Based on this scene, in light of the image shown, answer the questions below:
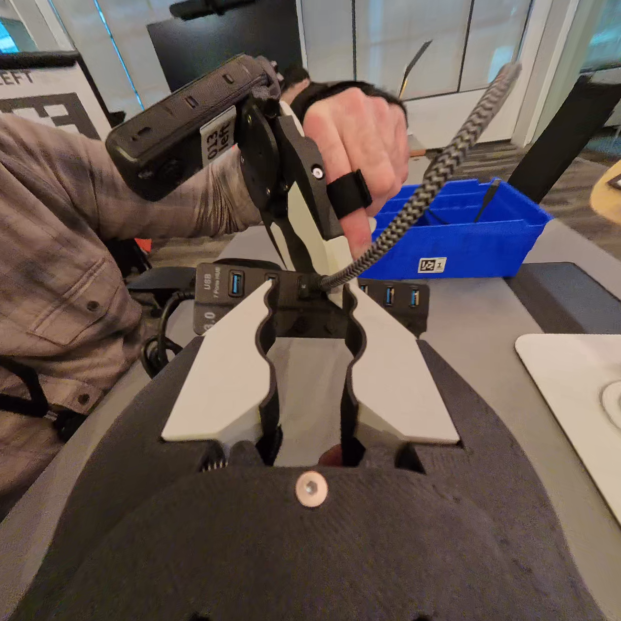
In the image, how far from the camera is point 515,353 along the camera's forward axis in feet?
1.043

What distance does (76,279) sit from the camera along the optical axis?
336 millimetres

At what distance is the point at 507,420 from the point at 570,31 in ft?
18.301

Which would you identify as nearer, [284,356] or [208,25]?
[284,356]

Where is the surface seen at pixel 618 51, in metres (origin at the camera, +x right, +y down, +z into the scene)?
(3.945, -3.323, 3.340)

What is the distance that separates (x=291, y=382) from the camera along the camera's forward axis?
1.083ft

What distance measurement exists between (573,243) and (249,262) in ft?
2.039

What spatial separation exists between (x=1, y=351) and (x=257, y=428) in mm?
370

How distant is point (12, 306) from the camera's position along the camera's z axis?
282 millimetres

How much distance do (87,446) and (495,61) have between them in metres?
5.794

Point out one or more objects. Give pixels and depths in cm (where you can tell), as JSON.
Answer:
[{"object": "braided grey-and-black cable", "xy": [437, 174]}, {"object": "blue divided bin", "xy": [470, 242], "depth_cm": 39.4}, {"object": "plug", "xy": [307, 285], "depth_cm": 17.0}, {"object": "long black USB hub", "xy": [218, 302], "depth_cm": 16.2}, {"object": "grey table", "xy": [470, 319], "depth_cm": 37.0}]

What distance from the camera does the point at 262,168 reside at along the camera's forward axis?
0.176m

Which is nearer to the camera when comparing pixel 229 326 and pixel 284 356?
pixel 229 326

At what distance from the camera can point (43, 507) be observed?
0.837ft

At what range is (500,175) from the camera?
3152 mm

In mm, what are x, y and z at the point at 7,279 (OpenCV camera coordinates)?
(-324, -33, 278)

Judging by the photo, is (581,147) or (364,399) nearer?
(364,399)

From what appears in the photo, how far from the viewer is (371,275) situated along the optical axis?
1.535 feet
